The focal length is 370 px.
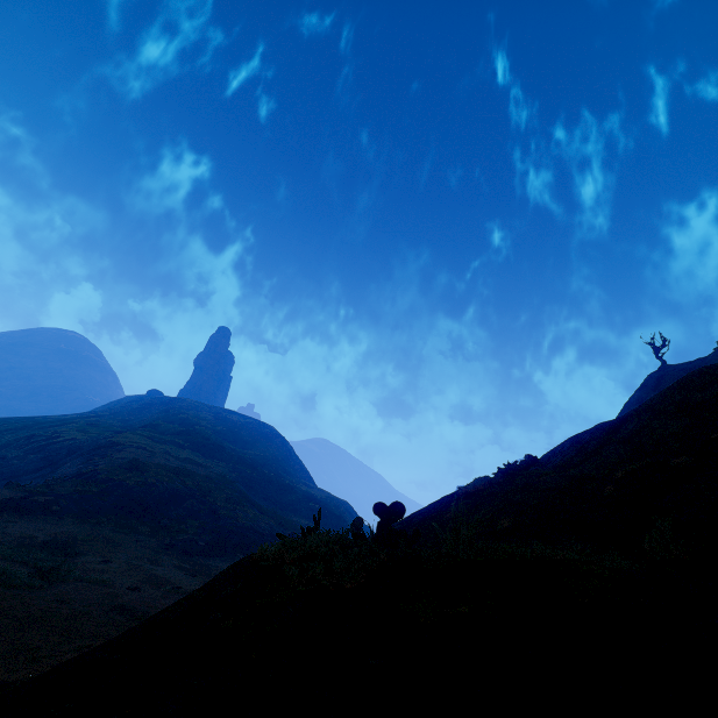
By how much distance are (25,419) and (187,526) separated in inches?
2148

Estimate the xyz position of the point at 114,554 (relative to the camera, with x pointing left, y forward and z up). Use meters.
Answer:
(12.88, 19.39, -10.30)

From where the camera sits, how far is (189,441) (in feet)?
186

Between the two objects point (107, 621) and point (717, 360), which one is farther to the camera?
point (717, 360)

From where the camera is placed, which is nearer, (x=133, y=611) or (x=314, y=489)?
(x=133, y=611)

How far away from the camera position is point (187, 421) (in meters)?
64.7

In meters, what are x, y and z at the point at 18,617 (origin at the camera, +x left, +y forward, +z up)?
(7.67, 8.25, -5.81)

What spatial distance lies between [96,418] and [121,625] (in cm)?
6917

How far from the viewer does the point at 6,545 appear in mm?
15952

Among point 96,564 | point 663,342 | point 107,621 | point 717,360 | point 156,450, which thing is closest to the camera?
point 107,621

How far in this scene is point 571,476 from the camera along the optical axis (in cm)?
679

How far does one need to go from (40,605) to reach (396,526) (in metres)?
9.26

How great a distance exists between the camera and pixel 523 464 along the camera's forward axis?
8.80 m

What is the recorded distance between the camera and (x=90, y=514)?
2446 centimetres

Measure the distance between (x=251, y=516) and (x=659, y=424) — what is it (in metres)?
35.3

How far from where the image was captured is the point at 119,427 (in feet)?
200

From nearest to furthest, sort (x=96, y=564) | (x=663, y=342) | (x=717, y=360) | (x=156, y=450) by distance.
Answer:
(x=96, y=564)
(x=717, y=360)
(x=663, y=342)
(x=156, y=450)

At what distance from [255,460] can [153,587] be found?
49.8 meters

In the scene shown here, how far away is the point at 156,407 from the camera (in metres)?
73.9

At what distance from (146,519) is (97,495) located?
3.91m

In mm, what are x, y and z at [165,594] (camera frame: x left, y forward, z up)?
(7123, 13567, -8658)

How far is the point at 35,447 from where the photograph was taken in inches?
1696

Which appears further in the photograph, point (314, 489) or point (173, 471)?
point (314, 489)
